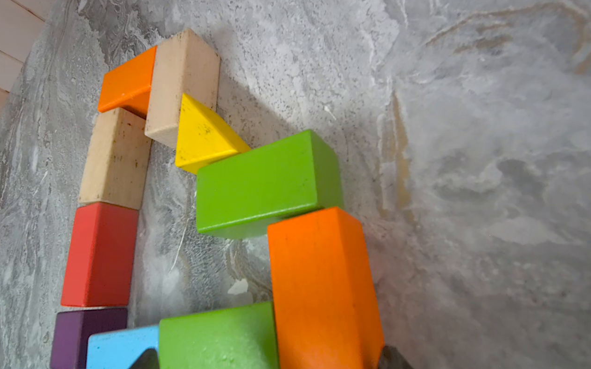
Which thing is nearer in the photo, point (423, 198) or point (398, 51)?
point (423, 198)

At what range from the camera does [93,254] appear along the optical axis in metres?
0.175

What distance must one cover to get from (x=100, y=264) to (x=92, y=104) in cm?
16.9

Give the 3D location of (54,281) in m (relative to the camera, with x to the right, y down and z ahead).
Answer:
(-0.196, 0.074, 0.238)

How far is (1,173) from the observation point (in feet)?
1.160

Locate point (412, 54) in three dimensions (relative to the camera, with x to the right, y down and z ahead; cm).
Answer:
(5.0, -5.3, 14.2)

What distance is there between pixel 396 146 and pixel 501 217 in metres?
0.044

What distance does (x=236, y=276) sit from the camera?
15.8 centimetres

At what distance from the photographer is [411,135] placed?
0.437ft

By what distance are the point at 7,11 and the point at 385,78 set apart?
1.816ft

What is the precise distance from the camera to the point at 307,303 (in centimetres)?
10.5

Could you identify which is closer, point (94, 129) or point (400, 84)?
point (400, 84)

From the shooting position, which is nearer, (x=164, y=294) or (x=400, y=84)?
(x=400, y=84)

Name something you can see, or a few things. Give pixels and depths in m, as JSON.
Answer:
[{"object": "green brick", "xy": [263, 183], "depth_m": 0.127}, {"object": "light-blue brick", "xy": [117, 358], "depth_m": 0.144}, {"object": "yellow wedge", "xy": [203, 137], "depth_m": 0.151}, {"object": "orange brick", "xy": [325, 308], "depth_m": 0.102}]

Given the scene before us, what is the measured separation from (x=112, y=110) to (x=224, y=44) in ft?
0.282

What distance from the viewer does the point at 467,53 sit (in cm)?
13.1

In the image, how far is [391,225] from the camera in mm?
128

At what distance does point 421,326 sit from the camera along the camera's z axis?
4.53 inches
